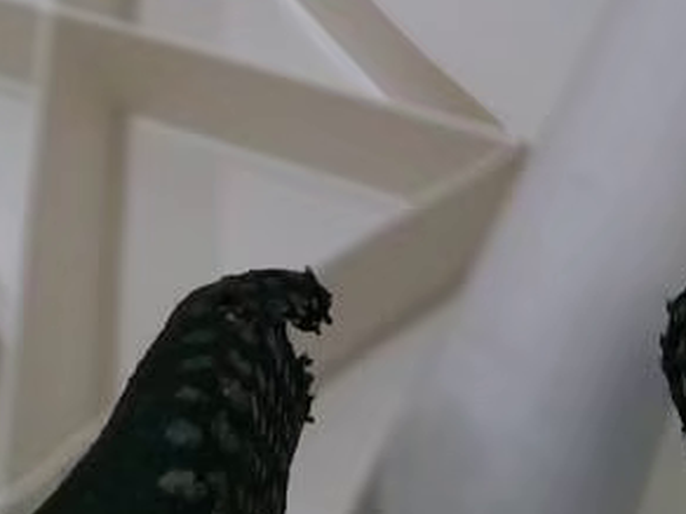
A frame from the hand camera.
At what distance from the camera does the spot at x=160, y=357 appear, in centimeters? approx. 8.0 cm
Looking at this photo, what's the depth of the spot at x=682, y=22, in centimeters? approx. 14.5 cm
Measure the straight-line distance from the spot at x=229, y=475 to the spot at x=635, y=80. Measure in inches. approx. 3.8 in
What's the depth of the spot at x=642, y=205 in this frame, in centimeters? approx. 12.8 cm
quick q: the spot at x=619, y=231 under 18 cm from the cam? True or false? true
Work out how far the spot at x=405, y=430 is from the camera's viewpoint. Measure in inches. approx. 4.7 in
